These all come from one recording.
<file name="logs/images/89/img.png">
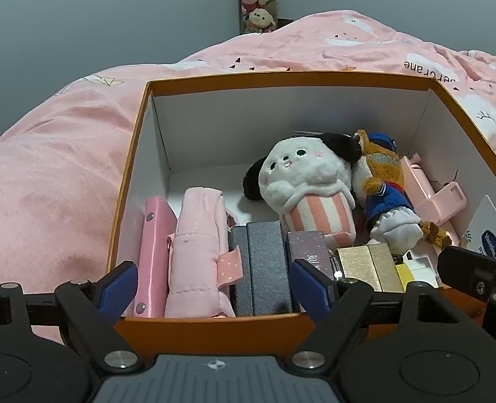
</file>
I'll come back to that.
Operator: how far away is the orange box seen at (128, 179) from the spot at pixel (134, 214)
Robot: 2.4cm
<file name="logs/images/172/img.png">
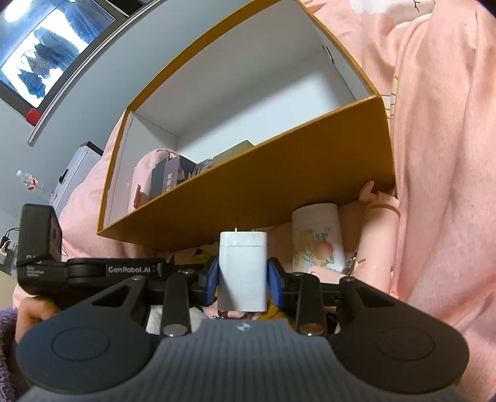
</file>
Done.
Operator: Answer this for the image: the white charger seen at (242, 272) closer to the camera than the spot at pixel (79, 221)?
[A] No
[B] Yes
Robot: [B]
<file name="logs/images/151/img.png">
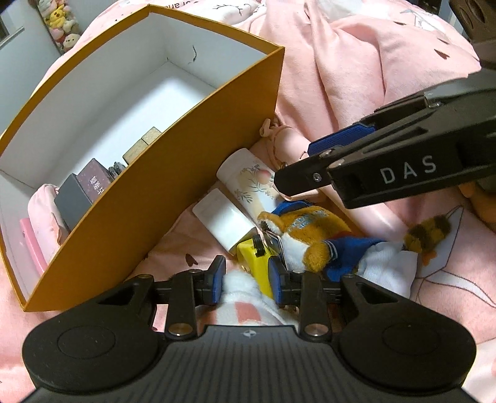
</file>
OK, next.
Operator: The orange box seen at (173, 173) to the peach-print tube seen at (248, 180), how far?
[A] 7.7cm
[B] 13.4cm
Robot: [A]
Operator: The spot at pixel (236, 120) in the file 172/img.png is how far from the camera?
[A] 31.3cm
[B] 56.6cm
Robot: [A]
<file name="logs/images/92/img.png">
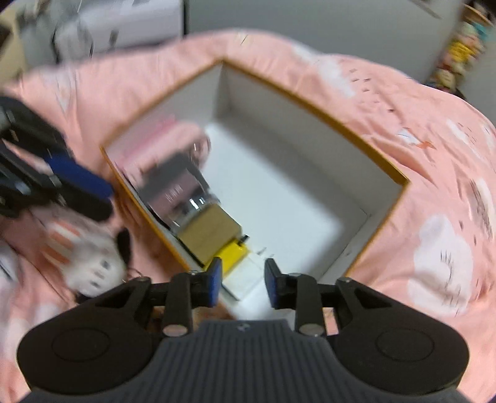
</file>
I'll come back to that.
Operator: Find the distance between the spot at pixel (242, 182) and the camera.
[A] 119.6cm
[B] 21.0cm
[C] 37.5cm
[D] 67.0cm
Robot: [C]
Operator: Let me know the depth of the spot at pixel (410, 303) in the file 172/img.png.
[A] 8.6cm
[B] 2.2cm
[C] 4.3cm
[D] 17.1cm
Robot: [A]
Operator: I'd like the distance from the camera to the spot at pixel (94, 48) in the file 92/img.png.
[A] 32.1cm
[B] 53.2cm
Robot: [B]
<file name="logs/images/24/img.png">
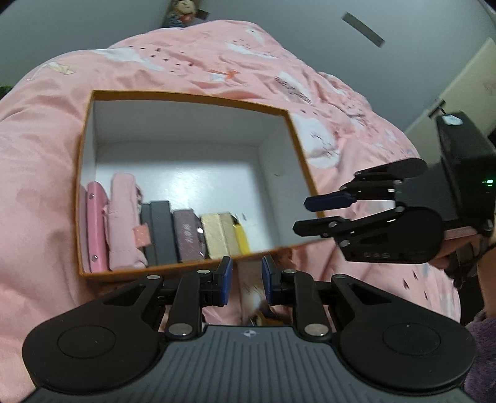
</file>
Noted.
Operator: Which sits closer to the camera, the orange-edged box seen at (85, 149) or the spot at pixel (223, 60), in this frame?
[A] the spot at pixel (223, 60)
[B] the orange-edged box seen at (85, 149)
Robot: [B]
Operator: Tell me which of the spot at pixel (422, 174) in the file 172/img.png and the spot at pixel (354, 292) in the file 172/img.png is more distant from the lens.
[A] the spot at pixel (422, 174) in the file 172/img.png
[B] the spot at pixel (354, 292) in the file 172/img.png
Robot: [A]
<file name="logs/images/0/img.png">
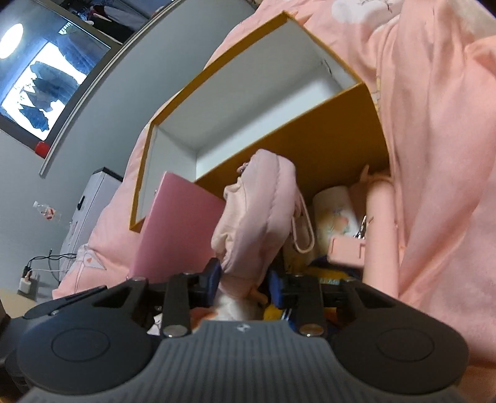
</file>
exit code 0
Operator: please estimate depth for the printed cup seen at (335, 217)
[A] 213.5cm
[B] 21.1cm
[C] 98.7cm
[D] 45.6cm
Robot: [B]
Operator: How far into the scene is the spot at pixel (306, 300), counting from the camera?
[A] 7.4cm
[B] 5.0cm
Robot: [A]
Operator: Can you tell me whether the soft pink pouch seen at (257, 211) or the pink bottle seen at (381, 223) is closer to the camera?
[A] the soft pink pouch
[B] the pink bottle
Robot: [A]
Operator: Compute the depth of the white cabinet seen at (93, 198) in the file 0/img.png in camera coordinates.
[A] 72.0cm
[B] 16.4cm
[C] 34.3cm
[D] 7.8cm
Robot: [A]
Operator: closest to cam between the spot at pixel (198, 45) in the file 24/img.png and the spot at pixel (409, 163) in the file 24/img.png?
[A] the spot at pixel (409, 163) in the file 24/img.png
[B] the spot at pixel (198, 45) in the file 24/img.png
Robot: [A]
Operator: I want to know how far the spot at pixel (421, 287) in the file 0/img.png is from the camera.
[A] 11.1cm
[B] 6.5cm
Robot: [A]
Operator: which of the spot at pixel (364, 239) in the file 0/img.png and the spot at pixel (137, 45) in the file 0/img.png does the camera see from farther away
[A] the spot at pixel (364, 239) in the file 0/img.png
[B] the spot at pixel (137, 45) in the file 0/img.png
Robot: [B]
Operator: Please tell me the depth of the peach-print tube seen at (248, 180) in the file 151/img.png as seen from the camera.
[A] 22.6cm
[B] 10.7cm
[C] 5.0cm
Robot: [A]
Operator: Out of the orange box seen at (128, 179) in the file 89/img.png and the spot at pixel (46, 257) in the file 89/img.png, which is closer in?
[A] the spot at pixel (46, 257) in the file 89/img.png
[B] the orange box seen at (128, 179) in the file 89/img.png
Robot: [A]
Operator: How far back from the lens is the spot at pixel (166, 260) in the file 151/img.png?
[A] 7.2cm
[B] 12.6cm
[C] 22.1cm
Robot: [C]
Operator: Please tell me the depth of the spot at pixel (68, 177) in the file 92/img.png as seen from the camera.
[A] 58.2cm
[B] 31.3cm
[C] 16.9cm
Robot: [C]
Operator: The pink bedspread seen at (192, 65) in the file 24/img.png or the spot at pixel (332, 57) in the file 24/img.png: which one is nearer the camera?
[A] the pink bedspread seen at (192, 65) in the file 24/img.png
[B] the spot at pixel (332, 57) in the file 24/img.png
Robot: [A]
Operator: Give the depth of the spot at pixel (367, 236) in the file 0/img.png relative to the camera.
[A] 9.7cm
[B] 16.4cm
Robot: [B]
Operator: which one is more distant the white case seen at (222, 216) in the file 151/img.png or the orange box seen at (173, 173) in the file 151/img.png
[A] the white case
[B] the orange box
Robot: [A]
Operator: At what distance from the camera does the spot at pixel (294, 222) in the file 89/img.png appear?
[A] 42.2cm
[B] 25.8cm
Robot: [B]
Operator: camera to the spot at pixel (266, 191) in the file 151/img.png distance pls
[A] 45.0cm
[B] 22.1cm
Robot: [B]
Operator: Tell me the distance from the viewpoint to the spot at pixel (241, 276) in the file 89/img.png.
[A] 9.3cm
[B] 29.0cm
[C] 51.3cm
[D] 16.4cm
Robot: [D]
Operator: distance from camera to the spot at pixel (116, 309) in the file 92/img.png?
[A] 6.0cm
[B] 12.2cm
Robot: [A]
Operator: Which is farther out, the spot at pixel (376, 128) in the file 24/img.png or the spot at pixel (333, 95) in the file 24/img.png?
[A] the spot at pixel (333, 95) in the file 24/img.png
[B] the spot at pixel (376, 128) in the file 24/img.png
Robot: [B]
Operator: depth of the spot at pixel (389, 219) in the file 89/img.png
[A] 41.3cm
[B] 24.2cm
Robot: [B]
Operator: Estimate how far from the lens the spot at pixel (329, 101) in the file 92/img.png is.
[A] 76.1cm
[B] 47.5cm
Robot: [B]
